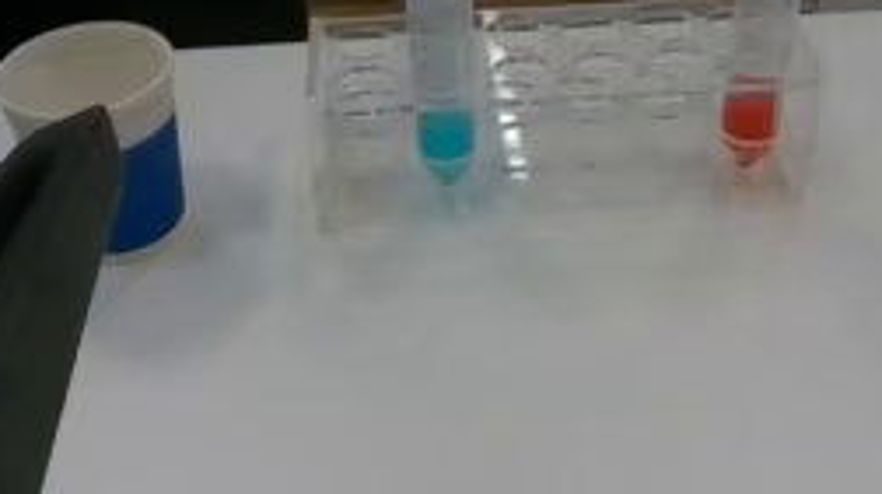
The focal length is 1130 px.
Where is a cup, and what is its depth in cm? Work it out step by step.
Pixel: (89, 64)
Edges: (48, 32), (184, 206)
Apparent size = sqrt((184 - 48)**2 + (206 - 32)**2) = 221 px
Actual size ~ 9.8 cm
Distance from the camera = focal length * actual size / apparent size = 1130 * 9.8 / 221 = 50.1 cm
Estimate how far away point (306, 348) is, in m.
0.482
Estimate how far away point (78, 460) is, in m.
0.439
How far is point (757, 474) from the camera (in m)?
0.429
